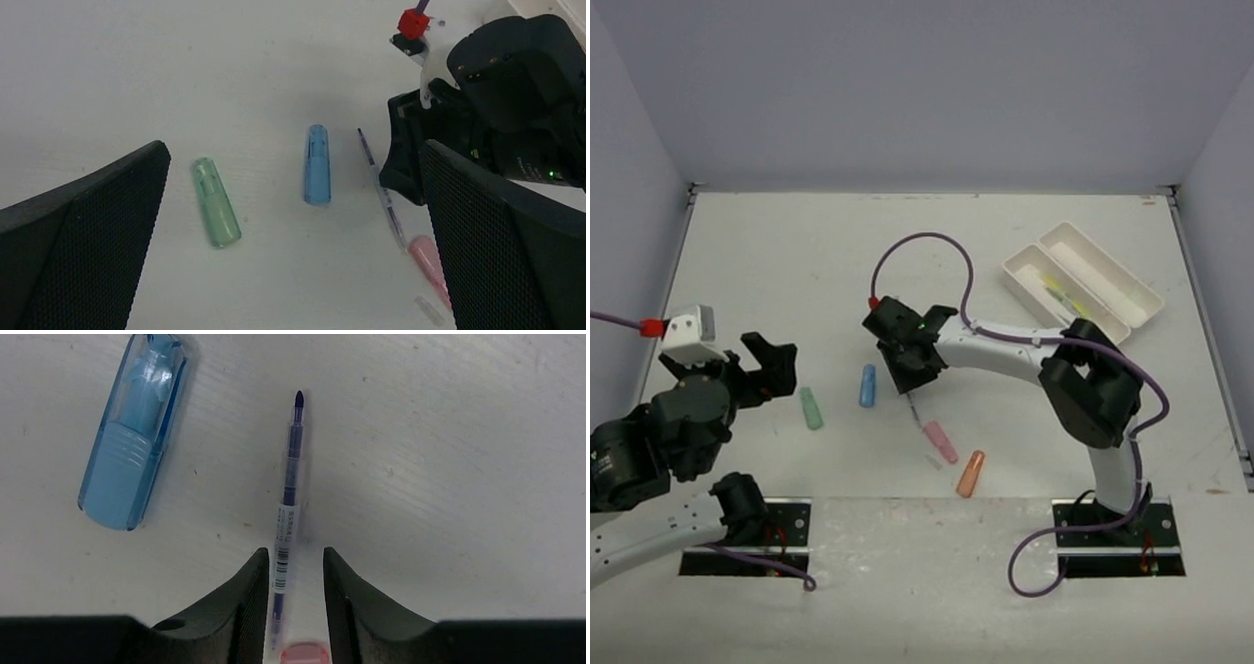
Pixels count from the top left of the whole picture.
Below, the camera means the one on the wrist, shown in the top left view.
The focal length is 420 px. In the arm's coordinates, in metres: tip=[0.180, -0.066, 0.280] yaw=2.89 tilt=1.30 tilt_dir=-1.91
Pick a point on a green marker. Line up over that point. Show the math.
Green marker: pixel (216, 203)
Spot straight below the gripper: (205, 253)
Gap right in the image: about 0.004 m
Gap up in the image: about 0.043 m
Image right, in the arm's axes = (cos(yaw), sin(yaw)) = (cos(2.89), sin(2.89)) = (-0.969, 0.249)
Image up, in the arm's axes = (-sin(yaw), cos(yaw)) = (-0.249, -0.969)
Move = gap right * image right + gap up * image up = 0.004 * (-0.969, 0.249) + 0.043 * (-0.249, -0.969) = (-0.015, -0.041) m
Target = tip + move = (0.180, -0.066) + (-0.015, -0.041) = (0.165, -0.107) m
Distance to move = sqrt((-0.015)^2 + (-0.041)^2) = 0.044 m
Lined up before the move (within 0.02 m)? 0.044 >= 0.02, so no
